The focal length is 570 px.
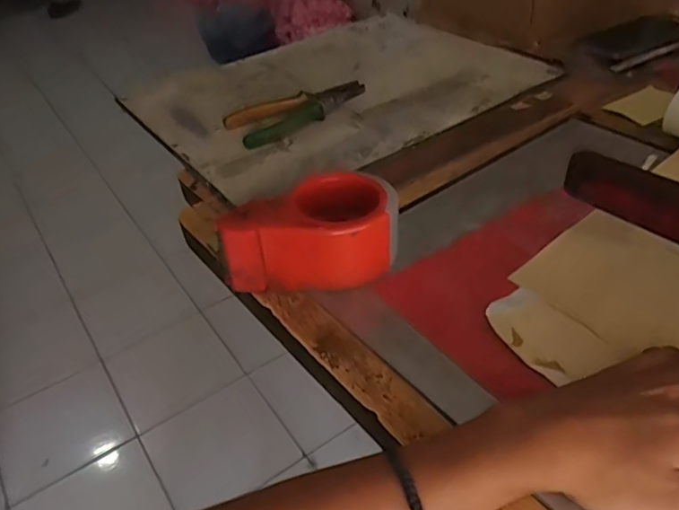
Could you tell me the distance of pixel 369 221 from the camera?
427 millimetres

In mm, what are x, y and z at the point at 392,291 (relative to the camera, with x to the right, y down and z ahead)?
(41, 28, 445)

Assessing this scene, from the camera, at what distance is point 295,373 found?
1.524m

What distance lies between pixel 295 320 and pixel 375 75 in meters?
0.451

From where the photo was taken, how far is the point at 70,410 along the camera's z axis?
143.5 cm

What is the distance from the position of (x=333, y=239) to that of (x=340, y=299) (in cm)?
5.3

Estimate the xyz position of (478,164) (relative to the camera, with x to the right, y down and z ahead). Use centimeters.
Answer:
(14.5, -9.4, 59.1)

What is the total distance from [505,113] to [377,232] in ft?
1.073

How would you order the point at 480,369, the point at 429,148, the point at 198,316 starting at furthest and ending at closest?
the point at 198,316, the point at 429,148, the point at 480,369

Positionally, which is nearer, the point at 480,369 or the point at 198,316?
the point at 480,369

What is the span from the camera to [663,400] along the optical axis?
313mm

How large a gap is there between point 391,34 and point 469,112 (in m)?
0.290

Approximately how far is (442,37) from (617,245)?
500 mm

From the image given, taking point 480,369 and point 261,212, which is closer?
point 480,369

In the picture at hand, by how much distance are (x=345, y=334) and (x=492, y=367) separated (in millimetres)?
107

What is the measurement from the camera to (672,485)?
0.286 meters

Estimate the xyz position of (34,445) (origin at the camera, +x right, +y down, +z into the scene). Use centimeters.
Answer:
(-74.0, 46.3, 139.9)

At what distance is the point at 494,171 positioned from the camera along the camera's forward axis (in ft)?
1.906

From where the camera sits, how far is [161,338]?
1.618m

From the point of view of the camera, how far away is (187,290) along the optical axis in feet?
5.610

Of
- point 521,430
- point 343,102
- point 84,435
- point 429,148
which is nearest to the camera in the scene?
point 521,430

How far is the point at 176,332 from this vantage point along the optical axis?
5.438ft

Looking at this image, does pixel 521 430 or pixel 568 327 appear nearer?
pixel 521 430
